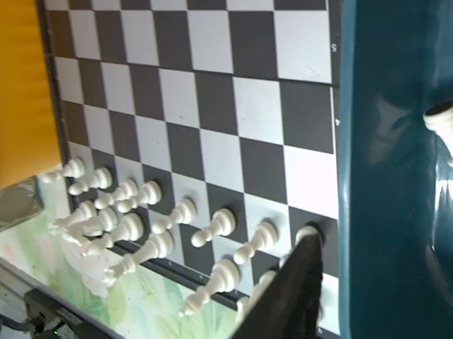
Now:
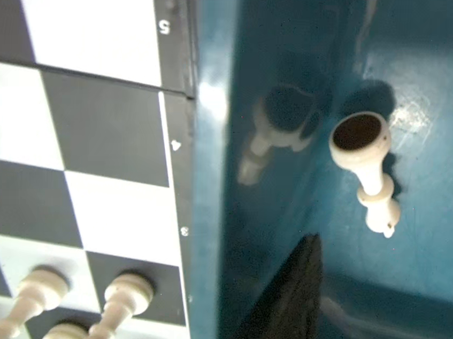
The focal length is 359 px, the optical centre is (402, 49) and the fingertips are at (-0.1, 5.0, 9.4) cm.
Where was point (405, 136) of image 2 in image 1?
out of view
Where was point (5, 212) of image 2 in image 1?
[253, 177]
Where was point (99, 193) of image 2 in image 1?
[299, 161]
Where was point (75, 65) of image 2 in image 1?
[294, 76]
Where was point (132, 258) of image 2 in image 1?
[313, 212]
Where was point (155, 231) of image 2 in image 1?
[324, 189]
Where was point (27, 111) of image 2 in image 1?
[271, 108]
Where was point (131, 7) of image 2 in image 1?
[319, 39]
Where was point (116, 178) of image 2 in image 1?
[307, 148]
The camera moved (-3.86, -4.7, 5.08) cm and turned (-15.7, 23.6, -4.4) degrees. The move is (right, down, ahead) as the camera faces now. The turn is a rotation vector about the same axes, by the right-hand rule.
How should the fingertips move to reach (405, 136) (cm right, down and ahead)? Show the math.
Match in image 1: out of view, so can't triangulate
Depth by eye ≈ 12.7 cm
Right of the camera ≈ 0.1 cm
Down from the camera ≈ 2.9 cm
Offset = (right, down, depth) - fingertips = (0.1, 2.9, 12.7) - (-0.1, 5.0, 9.4) = (0.2, -2.1, 3.3) cm
Between the fingers? no
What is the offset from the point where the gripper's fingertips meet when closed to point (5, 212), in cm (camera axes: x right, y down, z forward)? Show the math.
Match in image 1: (253, 177)
Lens distortion: small
Corrected for the turn = (253, 177) rotated by (15.7, -23.6, 4.4) degrees = (39, 74)
Shift in y = 74 - 212 = -138 px
Pixels from centre = 74 - 49 = 25 px
Depth = (focal length * move down - pixels from centre * move ahead) / shift = (359 * (-4.7) - 25 * 5.08) / (-138) = (-1687.3 - 127) / (-138) = -1814.3 / (-138) = 13.1 cm
Right of the camera ≈ -14.6 cm
Down from the camera ≈ 5.6 cm
Offset = (right, down, depth) - fingertips = (-14.6, 5.6, 13.1) - (-0.1, 5.0, 9.4) = (-14.5, 0.6, 3.7) cm
Between the fingers? no
